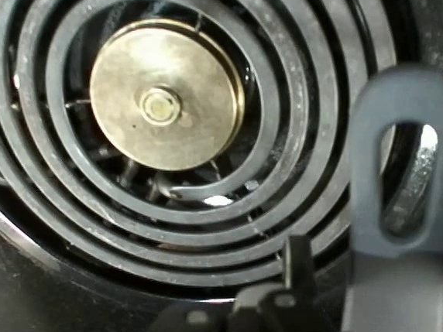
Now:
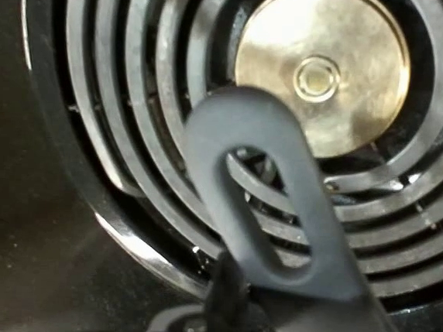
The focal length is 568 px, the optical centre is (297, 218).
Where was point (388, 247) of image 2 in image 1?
[223, 247]
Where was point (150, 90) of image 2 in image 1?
[12, 97]
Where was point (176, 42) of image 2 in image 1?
[35, 59]
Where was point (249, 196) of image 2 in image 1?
[105, 195]
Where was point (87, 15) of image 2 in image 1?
out of view
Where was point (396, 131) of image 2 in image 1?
[232, 154]
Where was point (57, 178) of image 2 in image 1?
out of view
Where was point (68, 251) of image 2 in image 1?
out of view
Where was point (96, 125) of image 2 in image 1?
out of view
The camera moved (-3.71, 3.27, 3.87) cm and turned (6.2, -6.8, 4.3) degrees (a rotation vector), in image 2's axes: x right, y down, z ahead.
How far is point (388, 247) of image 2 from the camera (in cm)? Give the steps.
In image 1: (223, 247)
Lens distortion: small
Corrected for the turn = (223, 247) rotated by (-6.2, 6.8, -4.3) degrees = (295, 312)
Disparity in x = 295 - 388 = -93 px
Pixels from centre = 295 - 297 = -2 px
Depth = (focal length * move right - pixels from centre * move ahead) / disparity = (568 * (-3.71) - (-2) * 3.87) / (-93) = (-2107.28 - (-7.74)) / (-93) = -2099.54 / (-93) = 22.6 cm
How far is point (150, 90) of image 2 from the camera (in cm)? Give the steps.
In image 1: (12, 97)
Lens distortion: small
Corrected for the turn = (12, 97) rotated by (-6.2, 6.8, -4.3) degrees = (90, 182)
Disparity in y = 182 - 90 = 92 px
Pixels from centre = 182 - 218 = -36 px
Depth = (focal length * move down - pixels from centre * move ahead) / disparity = (568 * 3.27 - (-36) * 3.87) / 92 = (1857.36 - (-139.32)) / 92 = 1996.68 / 92 = 21.7 cm
